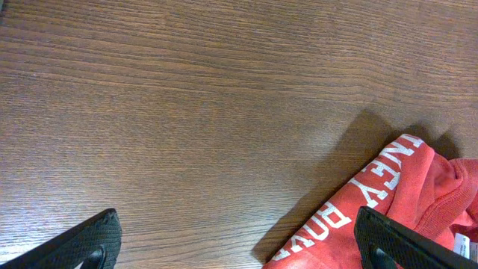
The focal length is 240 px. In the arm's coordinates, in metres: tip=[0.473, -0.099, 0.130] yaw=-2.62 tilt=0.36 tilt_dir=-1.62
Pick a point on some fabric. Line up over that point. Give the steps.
Fabric: pixel (419, 187)
Where the gripper would land: (209, 148)
Offset right in the picture: about 0.192 m
Offset up in the picture: about -0.034 m
Picture right, in the arm's axes = (cos(yaw), sin(yaw)) = (cos(-2.62), sin(-2.62)) = (-0.867, -0.498)
Picture up, in the arm's axes = (-sin(yaw), cos(yaw)) = (0.498, -0.867)
Move = offset right * picture right + offset up * picture up = 0.192 * (-0.867, -0.498) + (-0.034) * (0.498, -0.867) = (-0.183, -0.066) m
New position = tip + move = (0.473, -0.099) + (-0.183, -0.066) = (0.290, -0.165) m
Length of the move = sqrt((-0.183)^2 + (-0.066)^2) = 0.195 m
Lined up before moving (within 0.02 m)? 0.195 >= 0.02, so no
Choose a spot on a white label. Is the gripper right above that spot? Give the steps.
White label: pixel (461, 239)
Where the gripper would land: (209, 148)
Offset right in the picture: about 0.253 m
Offset up in the picture: about -0.094 m
Picture right, in the arm's axes = (cos(yaw), sin(yaw)) = (cos(-2.62), sin(-2.62)) = (-0.867, -0.498)
Picture up, in the arm's axes = (-sin(yaw), cos(yaw)) = (0.498, -0.867)
Move = offset right * picture right + offset up * picture up = 0.253 * (-0.867, -0.498) + (-0.094) * (0.498, -0.867) = (-0.266, -0.044) m
New position = tip + move = (0.473, -0.099) + (-0.266, -0.044) = (0.207, -0.143) m
Length of the move = sqrt((-0.266)^2 + (-0.044)^2) = 0.270 m
Lined up (within 0.02 m)? 0.270 >= 0.02, so no
